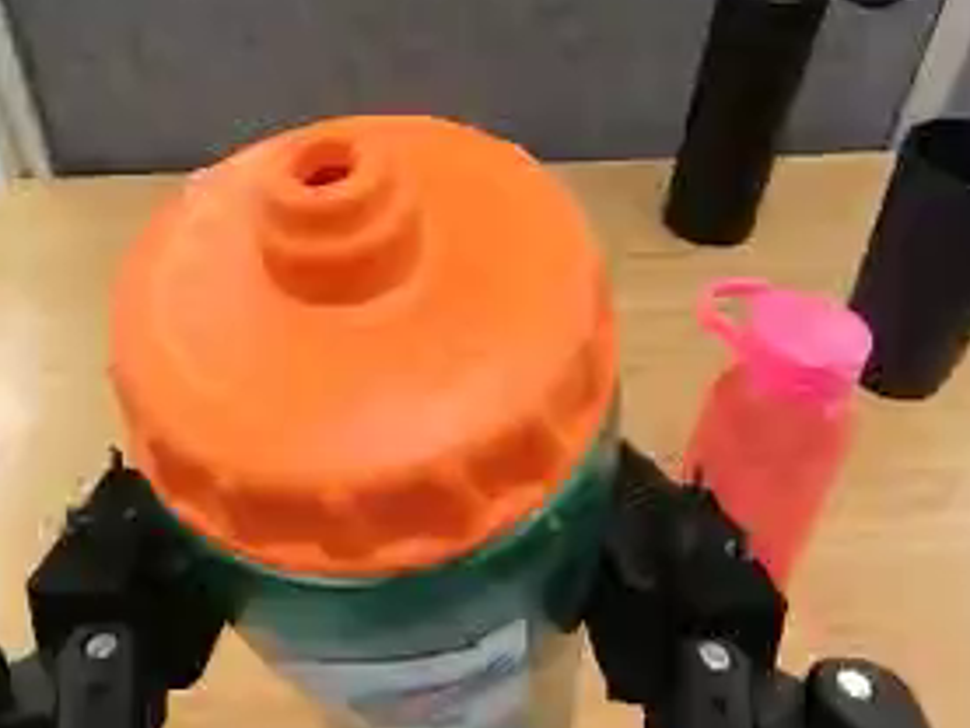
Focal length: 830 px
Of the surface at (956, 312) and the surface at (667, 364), the surface at (667, 364) is lower.
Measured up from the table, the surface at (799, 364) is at 16.1 centimeters.
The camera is 39.5 centimeters above the table.
